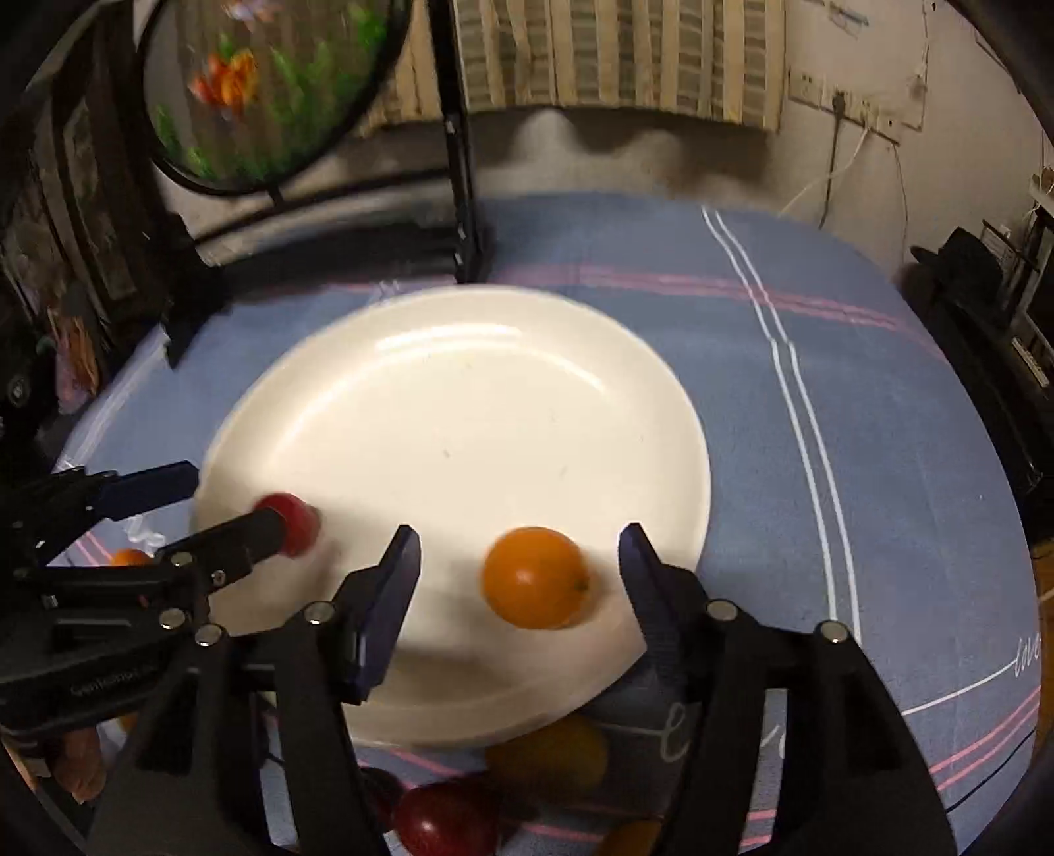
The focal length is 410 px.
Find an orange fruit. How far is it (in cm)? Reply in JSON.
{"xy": [535, 577], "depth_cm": 12.5}
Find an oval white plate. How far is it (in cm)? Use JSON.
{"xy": [459, 414], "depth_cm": 22.3}
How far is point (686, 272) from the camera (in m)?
0.285
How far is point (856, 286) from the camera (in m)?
0.268
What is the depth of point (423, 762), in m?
0.116
